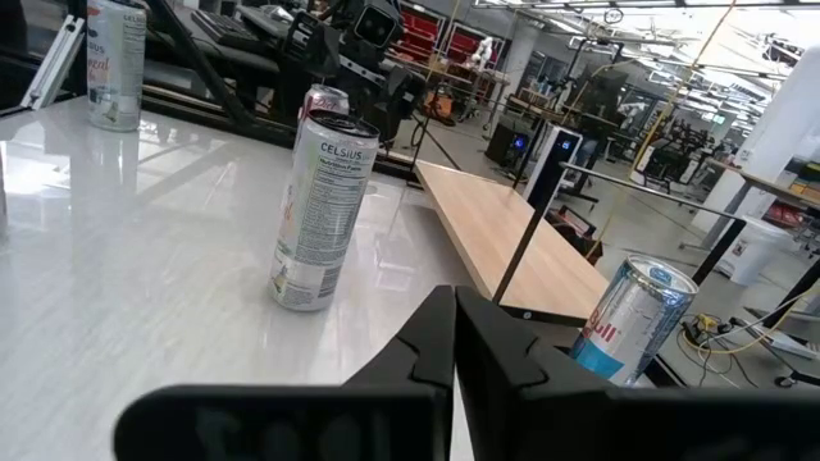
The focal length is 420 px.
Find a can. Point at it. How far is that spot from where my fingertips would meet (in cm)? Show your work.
Where the fingertips would meet: pixel (458, 302), depth ≈ 10.9 cm
Can: pixel (337, 146), depth ≈ 28.6 cm
Forward = object depth − fingertip depth = 28.6 − 10.9 = 17.7 cm
Right of the fingertips ≈ -6.5 cm
Down from the fingertips ≈ -7.6 cm
Total distance = √(forward² + right² + down²) = √(17.7² + (-6.5)² + (-7.6)²) = 20.3 cm
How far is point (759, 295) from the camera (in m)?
4.023
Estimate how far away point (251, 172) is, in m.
0.533
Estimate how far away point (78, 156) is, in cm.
41.8
